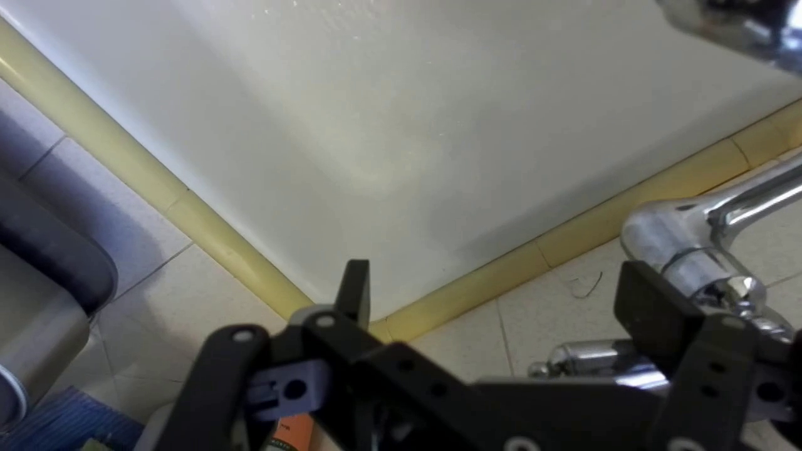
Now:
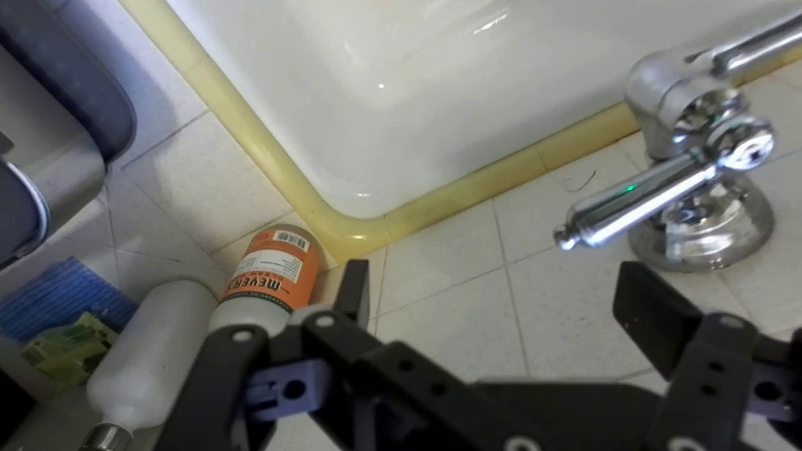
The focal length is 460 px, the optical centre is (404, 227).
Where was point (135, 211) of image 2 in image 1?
[130, 340]
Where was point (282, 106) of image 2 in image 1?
[269, 222]
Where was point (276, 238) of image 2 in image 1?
hidden
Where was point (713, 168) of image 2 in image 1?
hidden
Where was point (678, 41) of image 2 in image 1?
[674, 125]
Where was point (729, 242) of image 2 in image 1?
hidden
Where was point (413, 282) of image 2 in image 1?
hidden
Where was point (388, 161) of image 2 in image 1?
[384, 262]
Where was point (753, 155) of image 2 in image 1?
hidden
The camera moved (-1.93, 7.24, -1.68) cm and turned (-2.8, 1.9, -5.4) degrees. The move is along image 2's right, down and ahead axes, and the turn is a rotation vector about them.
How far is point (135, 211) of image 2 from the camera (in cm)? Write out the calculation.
In image 1: (130, 340)
Lens distortion: small
With the camera's turn undone = (130, 340) rotated by (2.8, -1.9, 5.4) degrees = (103, 291)
Parallax in y = 291 - 211 = 80 px
Pixels from centre = 291 - 227 = 64 px
Depth = (focal length * move down - pixels from centre * move ahead) / parallax = (460 * 7.24 - 64 * (-1.68)) / 80 = (3330.4 - (-107.52)) / 80 = 3437.92 / 80 = 43.0 cm
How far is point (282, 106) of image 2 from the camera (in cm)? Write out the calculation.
In image 1: (269, 222)
Lens distortion: small
With the camera's turn undone = (269, 222) rotated by (2.8, -1.9, 5.4) degrees = (254, 186)
Parallax in y = 186 - 106 = 80 px
Pixels from centre = 186 - 227 = -41 px
Depth = (focal length * move down - pixels from centre * move ahead) / parallax = (460 * 7.24 - (-41) * (-1.68)) / 80 = (3330.4 - 68.88) / 80 = 3261.52 / 80 = 40.8 cm
